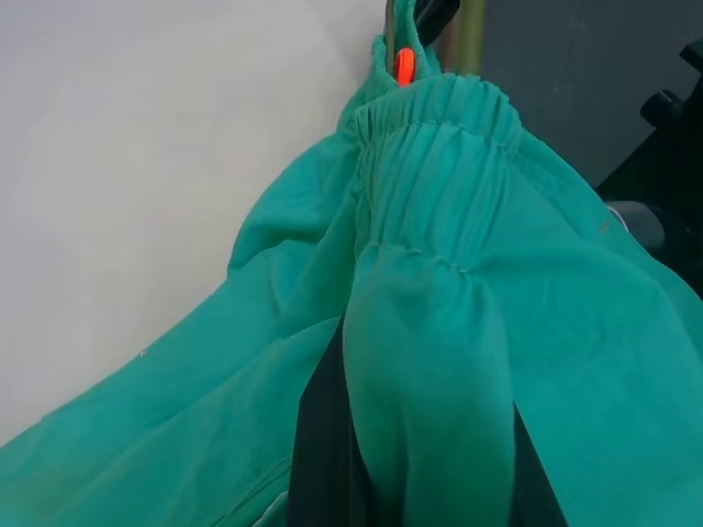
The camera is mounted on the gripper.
depth from camera for the spot at pixel (336, 352)
Report lengths in millimetres. A rough figure will do. Say it as you would aloud. Answer: Sixty-nine millimetres
Of the two, the spot at pixel (136, 295) and the spot at pixel (399, 233), which is closest to the camera? Answer: The spot at pixel (399, 233)
Where along the depth axis is the spot at pixel (411, 124), counting from the camera (millimetres)? A rough figure will do. Say it as you would aloud. Answer: Eighty-five millimetres
